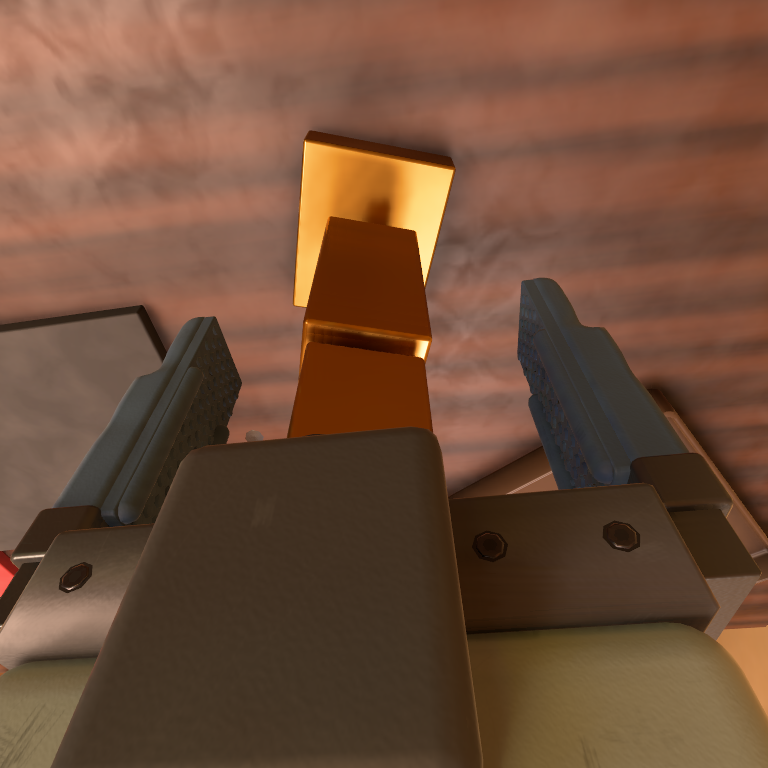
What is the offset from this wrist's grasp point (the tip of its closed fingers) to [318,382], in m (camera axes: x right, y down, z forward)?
(-0.018, 0.015, 0.003)

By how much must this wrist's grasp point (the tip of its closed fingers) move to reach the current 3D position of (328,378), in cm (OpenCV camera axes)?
(-1.5, 1.4, 0.6)

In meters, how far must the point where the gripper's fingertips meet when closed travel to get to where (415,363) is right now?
0.03

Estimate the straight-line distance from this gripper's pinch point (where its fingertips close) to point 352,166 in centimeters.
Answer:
16.8

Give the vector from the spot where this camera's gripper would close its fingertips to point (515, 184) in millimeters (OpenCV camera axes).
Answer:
(90, -114, 156)

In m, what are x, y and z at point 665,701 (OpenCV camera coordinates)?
(0.029, 0.033, 0.050)

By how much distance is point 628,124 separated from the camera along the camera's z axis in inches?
11.48

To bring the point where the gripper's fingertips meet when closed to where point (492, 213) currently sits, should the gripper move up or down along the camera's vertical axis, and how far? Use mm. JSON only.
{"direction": "up", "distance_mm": 99}

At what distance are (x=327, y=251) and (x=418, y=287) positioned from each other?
48mm

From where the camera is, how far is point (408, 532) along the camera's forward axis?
0.149 feet

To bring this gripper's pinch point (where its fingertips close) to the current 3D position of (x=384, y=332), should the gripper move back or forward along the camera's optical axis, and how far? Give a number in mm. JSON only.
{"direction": "forward", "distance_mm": 26}

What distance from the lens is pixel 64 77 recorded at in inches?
10.83

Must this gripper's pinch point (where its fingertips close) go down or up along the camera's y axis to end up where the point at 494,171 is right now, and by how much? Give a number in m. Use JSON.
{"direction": "up", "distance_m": 0.120}

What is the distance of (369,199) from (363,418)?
18.9cm

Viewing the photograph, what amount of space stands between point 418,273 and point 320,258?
0.151ft

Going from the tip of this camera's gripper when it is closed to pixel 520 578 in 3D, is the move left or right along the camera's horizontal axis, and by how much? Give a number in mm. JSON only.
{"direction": "right", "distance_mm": 22}

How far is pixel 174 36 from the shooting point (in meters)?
0.26

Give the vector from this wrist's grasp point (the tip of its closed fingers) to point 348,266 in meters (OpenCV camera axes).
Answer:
(-0.012, -0.038, 0.062)

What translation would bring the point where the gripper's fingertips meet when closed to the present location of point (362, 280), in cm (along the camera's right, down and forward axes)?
(-0.5, -2.9, 5.4)

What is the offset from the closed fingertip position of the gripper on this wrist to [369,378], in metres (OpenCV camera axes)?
(-0.001, 0.014, 0.009)
